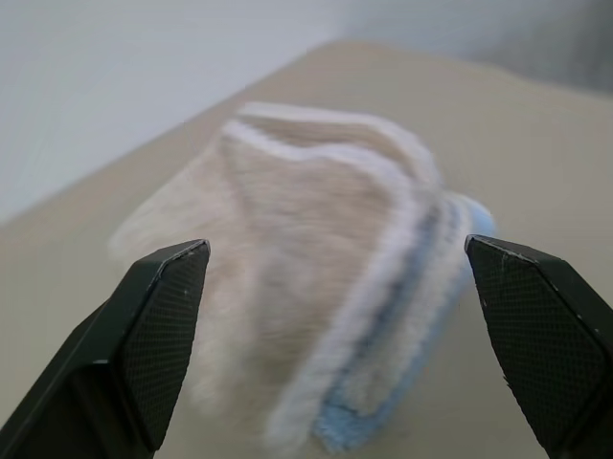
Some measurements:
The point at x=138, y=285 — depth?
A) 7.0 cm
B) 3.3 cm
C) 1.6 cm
A) 7.0 cm

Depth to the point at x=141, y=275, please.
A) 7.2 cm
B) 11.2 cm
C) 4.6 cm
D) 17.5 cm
A) 7.2 cm

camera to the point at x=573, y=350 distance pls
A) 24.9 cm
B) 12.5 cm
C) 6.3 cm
C) 6.3 cm

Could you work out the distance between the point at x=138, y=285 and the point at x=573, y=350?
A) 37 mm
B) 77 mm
B) 77 mm

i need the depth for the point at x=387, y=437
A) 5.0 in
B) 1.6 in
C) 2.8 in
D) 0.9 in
A) 5.0 in

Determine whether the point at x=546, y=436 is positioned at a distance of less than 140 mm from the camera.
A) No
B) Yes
B) Yes

